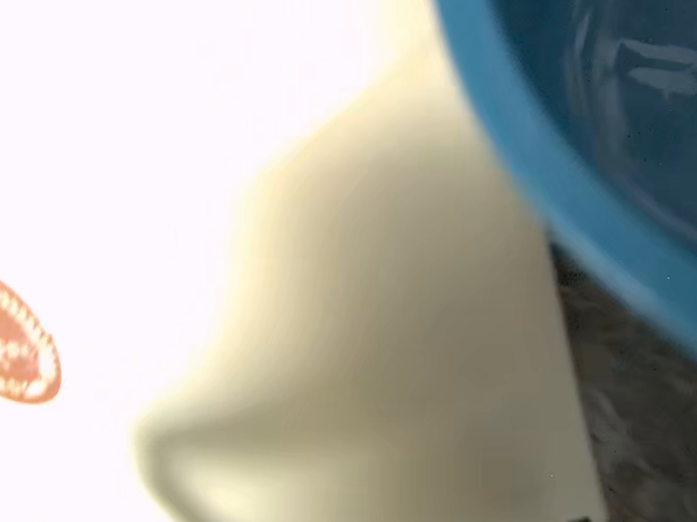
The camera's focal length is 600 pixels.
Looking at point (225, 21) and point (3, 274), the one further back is point (3, 274).
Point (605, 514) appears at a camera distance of 4.7in.
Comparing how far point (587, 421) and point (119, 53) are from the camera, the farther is point (587, 421).
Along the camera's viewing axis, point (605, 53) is 4.7in out.
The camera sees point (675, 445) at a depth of 4.6in.
